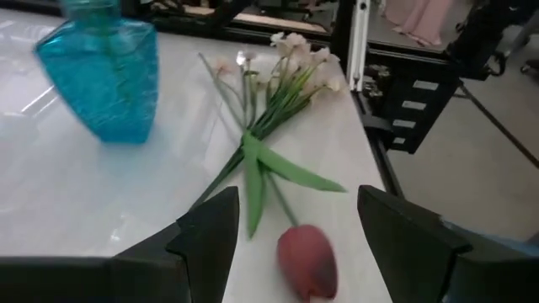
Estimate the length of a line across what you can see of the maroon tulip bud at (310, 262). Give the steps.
Actual size: about 3.4 cm
Edge pixels: (280, 268), (335, 259)
Size in the image = sqrt((335 - 280)^2 + (268 - 259)^2) = 56 px
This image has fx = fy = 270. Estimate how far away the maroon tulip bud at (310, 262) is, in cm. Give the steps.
Distance from the camera = focal length * actual size / size in the image = 270 * 3.4 / 56 = 16.4 cm
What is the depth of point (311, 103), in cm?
33.2
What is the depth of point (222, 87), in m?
0.347
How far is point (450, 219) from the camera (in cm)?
127.3
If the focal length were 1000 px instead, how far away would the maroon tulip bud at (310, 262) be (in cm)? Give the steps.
Distance from the camera = focal length * actual size / size in the image = 1000 * 3.4 / 56 = 60.7 cm
